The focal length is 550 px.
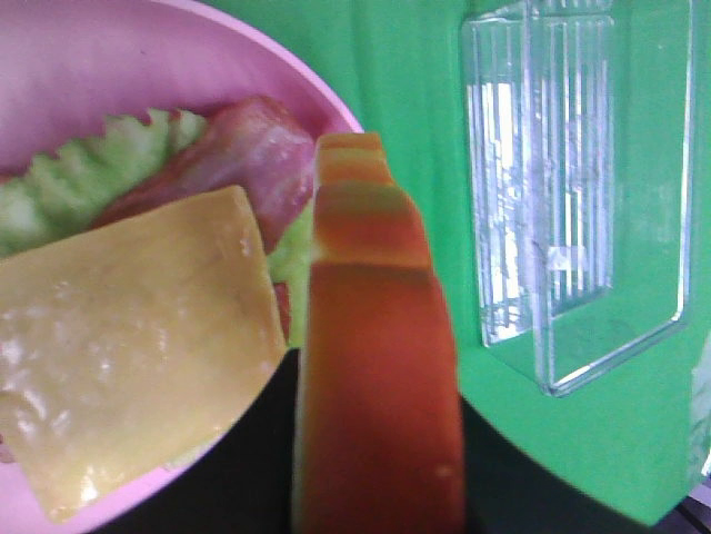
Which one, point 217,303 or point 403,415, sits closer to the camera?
point 403,415

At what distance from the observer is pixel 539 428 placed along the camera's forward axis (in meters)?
0.357

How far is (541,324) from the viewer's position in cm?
26.1

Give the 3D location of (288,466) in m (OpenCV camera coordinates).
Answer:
(-0.009, 0.030, 0.073)

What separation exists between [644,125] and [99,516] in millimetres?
365

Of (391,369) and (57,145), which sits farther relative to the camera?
(57,145)

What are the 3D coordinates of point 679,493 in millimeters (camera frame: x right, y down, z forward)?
(289, 222, 490)

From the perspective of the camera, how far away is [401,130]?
0.839 ft

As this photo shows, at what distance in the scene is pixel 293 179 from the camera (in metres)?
0.192

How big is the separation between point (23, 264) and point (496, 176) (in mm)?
214

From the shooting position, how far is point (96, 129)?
18.0 centimetres

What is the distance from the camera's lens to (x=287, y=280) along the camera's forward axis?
0.201 m

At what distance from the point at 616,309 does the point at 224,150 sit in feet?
0.925

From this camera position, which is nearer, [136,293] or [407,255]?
[407,255]

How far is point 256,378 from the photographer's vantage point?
192 millimetres

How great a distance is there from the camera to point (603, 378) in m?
0.389

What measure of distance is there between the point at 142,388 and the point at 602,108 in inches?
11.66

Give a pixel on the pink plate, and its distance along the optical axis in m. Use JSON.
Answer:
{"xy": [67, 57], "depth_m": 0.167}
